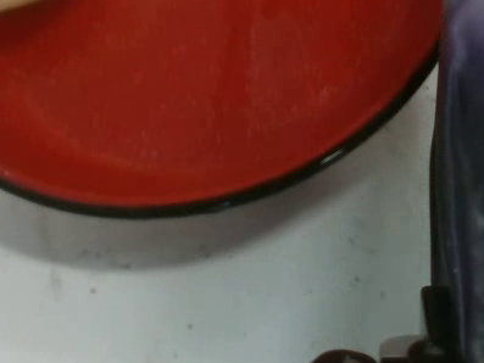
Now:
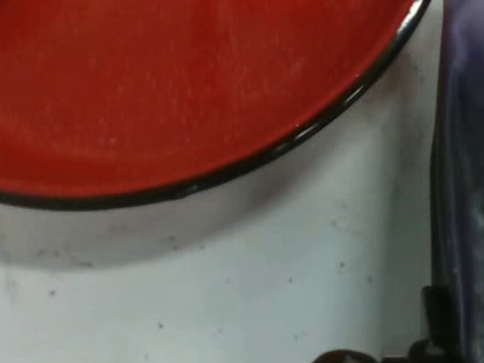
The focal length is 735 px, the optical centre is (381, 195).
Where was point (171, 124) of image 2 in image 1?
[207, 142]
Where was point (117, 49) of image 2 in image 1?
[161, 69]
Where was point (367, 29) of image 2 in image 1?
[391, 63]
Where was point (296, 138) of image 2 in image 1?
[322, 162]
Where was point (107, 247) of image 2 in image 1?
[144, 252]
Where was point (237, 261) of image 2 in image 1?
[261, 270]
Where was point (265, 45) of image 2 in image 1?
[296, 72]
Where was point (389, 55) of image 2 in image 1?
[410, 91]
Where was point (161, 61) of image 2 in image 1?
[200, 82]
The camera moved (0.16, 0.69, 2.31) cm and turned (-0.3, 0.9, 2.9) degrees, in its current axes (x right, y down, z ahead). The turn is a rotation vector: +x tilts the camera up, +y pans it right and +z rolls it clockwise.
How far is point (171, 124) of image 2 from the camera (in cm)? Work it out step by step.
Match in image 1: (207, 142)
Lens distortion: small
With the camera's turn undone = (207, 142) rotated by (0.3, -0.9, -2.9) degrees = (192, 147)
Disparity in y = 147 - 124 = 23 px
Pixels from centre = 147 - 195 = -48 px
Depth = (focal length × move down - pixels from centre × move ahead) / disparity = (735 × 0.69 - (-48) × 2.31) / 23 = (507.15 - (-110.88)) / 23 = 618.03 / 23 = 26.9 cm
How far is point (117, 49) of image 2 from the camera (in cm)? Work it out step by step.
Match in image 1: (161, 69)
Lens distortion: small
With the camera's turn undone = (161, 69) rotated by (0.3, -0.9, -2.9) degrees = (142, 76)
Disparity in y = 76 - 49 = 27 px
Pixels from centre = 76 - 195 = -119 px
Depth = (focal length × move down - pixels from centre × move ahead) / disparity = (735 × 0.69 - (-119) × 2.31) / 27 = (507.15 - (-274.89)) / 27 = 782.04 / 27 = 29.0 cm
